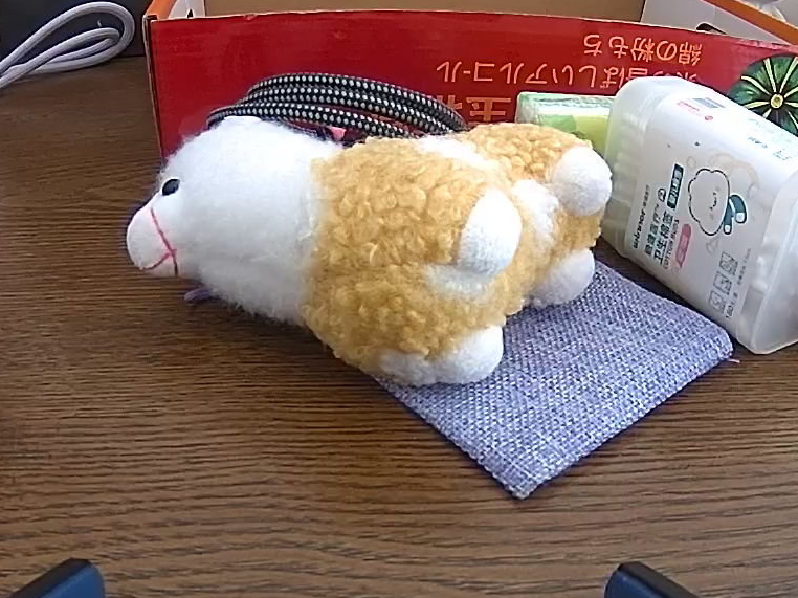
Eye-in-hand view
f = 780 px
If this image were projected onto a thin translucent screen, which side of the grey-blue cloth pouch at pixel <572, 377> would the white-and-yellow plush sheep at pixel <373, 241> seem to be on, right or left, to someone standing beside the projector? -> left
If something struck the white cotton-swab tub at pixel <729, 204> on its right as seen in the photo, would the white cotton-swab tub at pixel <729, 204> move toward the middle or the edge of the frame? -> the middle
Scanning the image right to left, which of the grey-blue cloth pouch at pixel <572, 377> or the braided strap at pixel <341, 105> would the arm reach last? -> the braided strap
